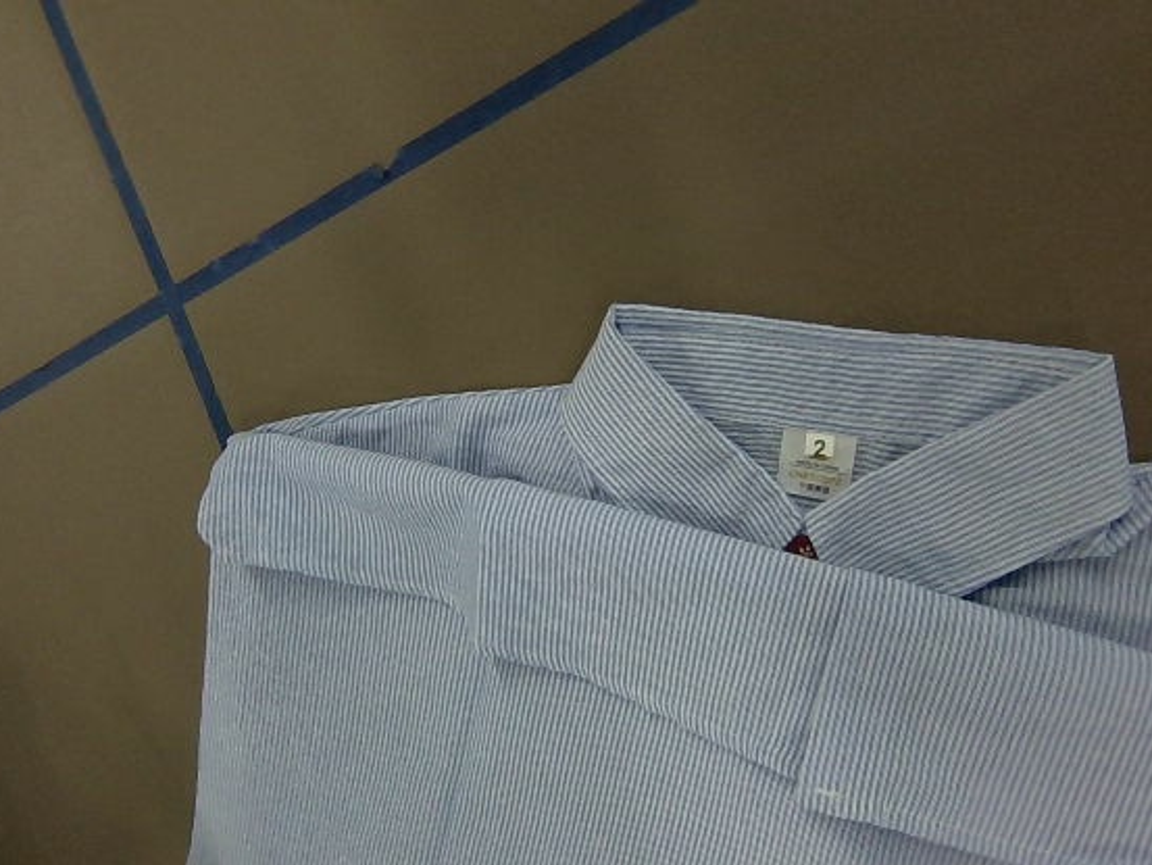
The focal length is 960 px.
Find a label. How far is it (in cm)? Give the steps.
Location: (813, 457)
Opposite edges: (779, 459), (851, 469)
Size in the image = √((851 - 779)² + (469 - 459)²) = 73 px
Actual size ≈ 2.5 cm
Distance = focal length × actual size / size in the image = 960 × 2.5 / 73 = 32.9 cm
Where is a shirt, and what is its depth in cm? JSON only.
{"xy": [548, 734], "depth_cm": 38.5}
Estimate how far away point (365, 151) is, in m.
0.383
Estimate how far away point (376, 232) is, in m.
0.387
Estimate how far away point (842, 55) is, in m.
0.312
